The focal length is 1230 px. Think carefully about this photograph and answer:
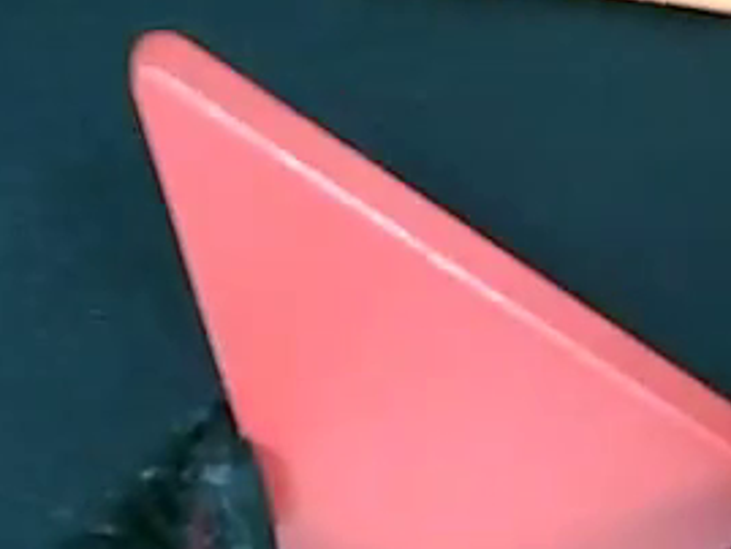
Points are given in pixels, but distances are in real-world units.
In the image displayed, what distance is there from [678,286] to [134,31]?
7.7 centimetres

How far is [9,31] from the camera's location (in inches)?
5.78

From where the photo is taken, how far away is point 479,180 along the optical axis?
0.155 meters

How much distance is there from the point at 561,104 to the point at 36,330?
74 mm

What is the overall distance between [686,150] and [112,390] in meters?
0.083

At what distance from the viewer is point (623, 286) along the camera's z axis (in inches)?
6.42

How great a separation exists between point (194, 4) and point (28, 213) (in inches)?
1.38

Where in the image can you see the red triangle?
[447, 509]

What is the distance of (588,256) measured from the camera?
0.161 meters

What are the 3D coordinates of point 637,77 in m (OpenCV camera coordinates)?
(0.033, -0.024, 0.149)

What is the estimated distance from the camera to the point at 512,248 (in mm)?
160

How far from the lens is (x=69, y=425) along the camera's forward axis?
0.568 feet

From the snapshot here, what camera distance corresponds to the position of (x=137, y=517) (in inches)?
4.32

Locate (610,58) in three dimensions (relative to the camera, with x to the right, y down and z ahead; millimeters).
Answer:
(30, -26, 148)

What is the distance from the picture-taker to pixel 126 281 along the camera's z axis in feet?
0.533
